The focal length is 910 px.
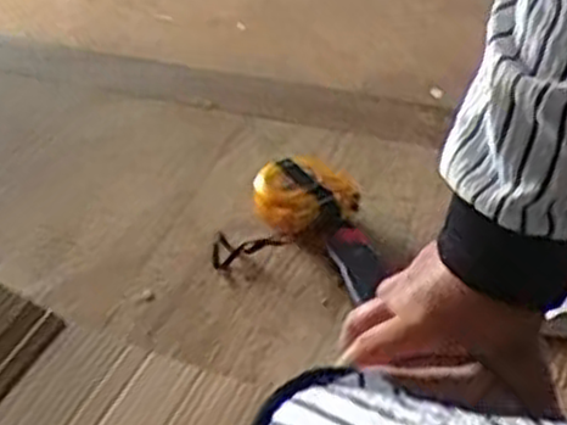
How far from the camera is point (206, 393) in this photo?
669 millimetres

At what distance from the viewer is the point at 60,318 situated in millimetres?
718

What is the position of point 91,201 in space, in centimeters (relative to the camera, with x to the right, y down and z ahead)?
(-18.2, -1.0, 85.0)

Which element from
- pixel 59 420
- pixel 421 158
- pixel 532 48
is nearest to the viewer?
pixel 532 48

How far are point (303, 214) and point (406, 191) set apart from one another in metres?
0.111

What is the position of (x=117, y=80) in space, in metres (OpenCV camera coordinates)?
(-0.189, -0.150, 1.021)

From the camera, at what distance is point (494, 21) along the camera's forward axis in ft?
1.580

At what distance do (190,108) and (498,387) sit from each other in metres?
0.558

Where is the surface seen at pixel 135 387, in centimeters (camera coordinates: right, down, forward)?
(-11.0, 13.0, 67.0)

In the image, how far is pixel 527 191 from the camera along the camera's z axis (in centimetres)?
47.9

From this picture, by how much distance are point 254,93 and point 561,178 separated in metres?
0.583

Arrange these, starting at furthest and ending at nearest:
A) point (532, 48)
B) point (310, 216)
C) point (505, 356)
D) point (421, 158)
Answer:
point (421, 158) > point (310, 216) > point (505, 356) > point (532, 48)

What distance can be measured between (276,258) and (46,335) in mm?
207

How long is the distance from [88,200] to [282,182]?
0.619 ft

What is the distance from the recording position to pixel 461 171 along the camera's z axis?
1.660ft

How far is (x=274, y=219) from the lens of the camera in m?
0.802

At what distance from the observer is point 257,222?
31.70 inches

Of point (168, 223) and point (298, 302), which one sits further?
point (168, 223)

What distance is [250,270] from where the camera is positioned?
2.544 feet

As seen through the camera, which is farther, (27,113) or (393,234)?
(27,113)

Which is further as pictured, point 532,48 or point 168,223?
point 168,223

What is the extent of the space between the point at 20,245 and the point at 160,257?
0.418 feet

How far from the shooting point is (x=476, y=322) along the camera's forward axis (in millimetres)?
532
